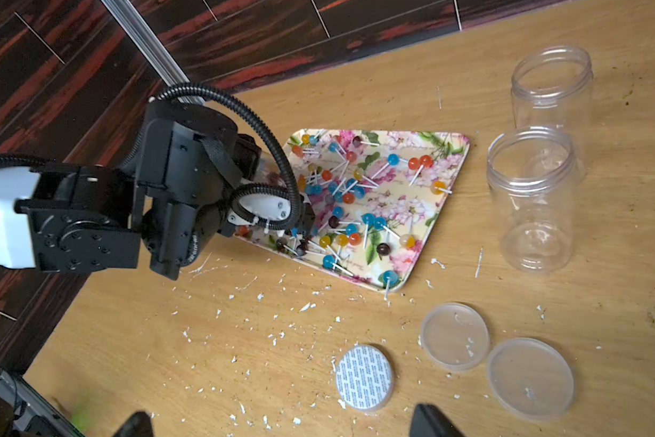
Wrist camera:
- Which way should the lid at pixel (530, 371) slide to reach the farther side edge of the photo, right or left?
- Left
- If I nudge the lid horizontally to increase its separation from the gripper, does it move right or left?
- Right
